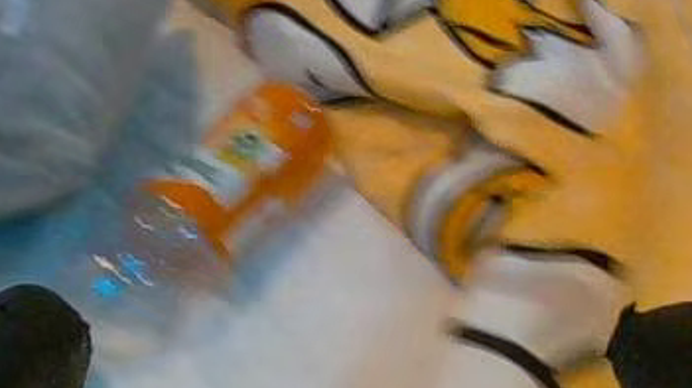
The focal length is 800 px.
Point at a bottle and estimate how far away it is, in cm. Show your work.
Pixel: (259, 162)
Opposite edges: (150, 181), (236, 254)
Span in pixels = √((236 − 150)² + (254 − 181)²) = 113 px
Real span ≈ 4.7 cm
Depth = focal length × real span ÷ span in pixels = 800 × 4.7 ÷ 113 = 33.3 cm
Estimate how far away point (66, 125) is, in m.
0.279
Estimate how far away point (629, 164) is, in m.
0.274
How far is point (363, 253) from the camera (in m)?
0.363
